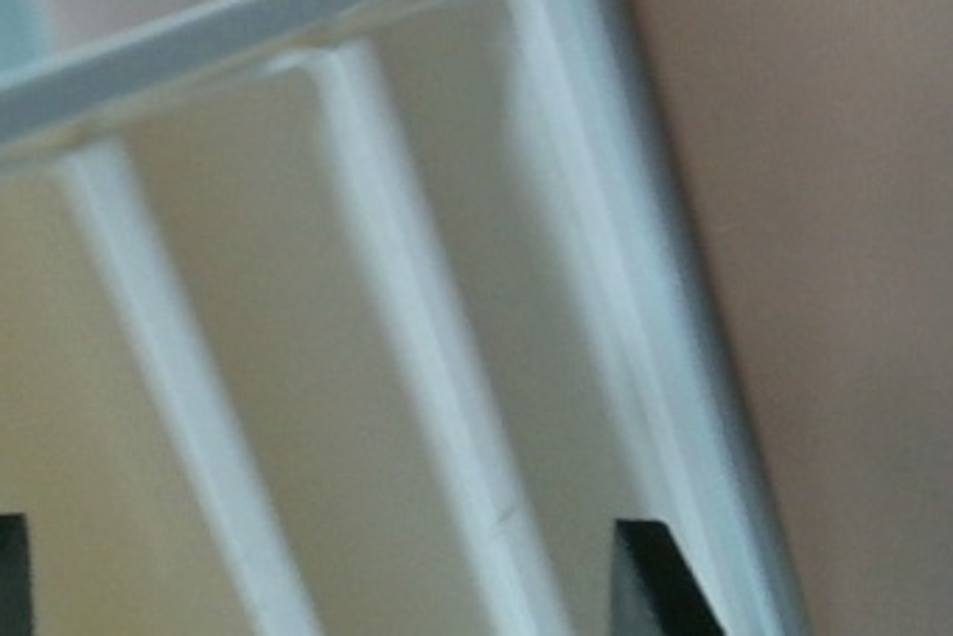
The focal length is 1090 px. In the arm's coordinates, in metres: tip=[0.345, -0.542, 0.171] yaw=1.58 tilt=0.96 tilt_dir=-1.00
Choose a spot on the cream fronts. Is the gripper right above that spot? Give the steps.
Cream fronts: at (211, 334)
Spot straight below the gripper: (913, 184)
Gap right in the image ~ -0.085 m
Gap up in the image ~ -0.020 m
Image right, in the arm's axes = (cos(yaw), sin(yaw)) = (cos(1.58), sin(1.58)) = (-0.009, 1.000)
Image up, in the arm's axes = (-sin(yaw), cos(yaw)) = (-1.000, -0.009)
Move = gap right * image right + gap up * image up = -0.085 * (-0.009, 1.000) + (-0.020) * (-1.000, -0.009) = (0.021, -0.085) m
Target = tip + move = (0.345, -0.542) + (0.021, -0.085) = (0.366, -0.627) m
Distance to move = sqrt(0.021**2 + (-0.085)**2) = 0.088 m
Lined up (within 0.02 m)? 0.088 >= 0.02, so no
